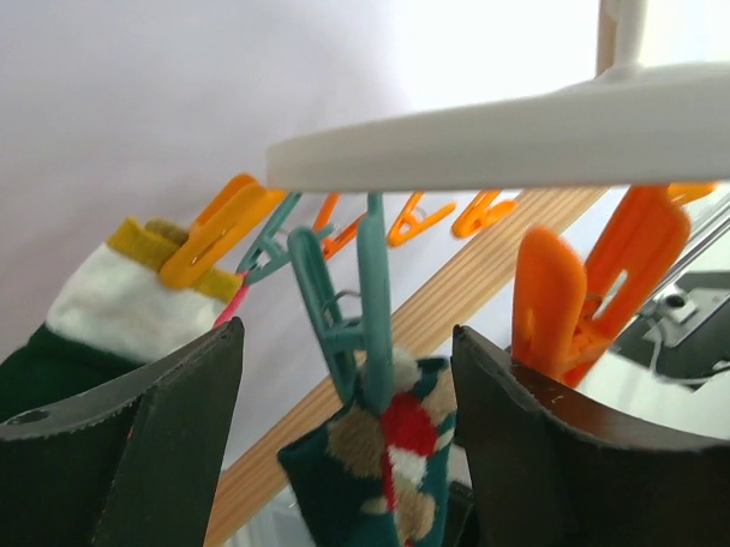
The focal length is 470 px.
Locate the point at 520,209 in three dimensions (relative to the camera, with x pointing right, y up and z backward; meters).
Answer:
(0.131, 0.054, -0.395)

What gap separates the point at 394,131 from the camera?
11.1 centimetres

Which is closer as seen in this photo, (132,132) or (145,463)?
(145,463)

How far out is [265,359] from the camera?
0.546 m

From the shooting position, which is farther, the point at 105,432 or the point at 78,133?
the point at 78,133

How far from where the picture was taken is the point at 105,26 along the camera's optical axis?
0.329 meters

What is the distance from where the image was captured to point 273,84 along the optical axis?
39.5cm

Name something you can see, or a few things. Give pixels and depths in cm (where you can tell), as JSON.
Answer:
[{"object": "white-cuffed sock", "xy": [103, 304]}, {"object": "orange peg", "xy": [596, 287]}, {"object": "teal peg", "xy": [376, 304], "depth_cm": 14.2}, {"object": "green sock", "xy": [386, 478], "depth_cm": 15.3}]

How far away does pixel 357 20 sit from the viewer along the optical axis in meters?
0.402

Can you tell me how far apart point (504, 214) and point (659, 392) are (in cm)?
85.0

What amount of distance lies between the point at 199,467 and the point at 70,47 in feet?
1.119

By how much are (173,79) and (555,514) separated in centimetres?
38.9

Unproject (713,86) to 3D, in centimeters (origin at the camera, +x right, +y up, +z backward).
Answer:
(5.4, 2.9, -7.3)

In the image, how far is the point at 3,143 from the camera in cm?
33.6

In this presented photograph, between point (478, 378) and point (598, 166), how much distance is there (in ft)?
0.178

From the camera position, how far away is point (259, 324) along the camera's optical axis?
1.694 ft

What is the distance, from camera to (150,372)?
0.100m

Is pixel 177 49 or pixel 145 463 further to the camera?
pixel 177 49
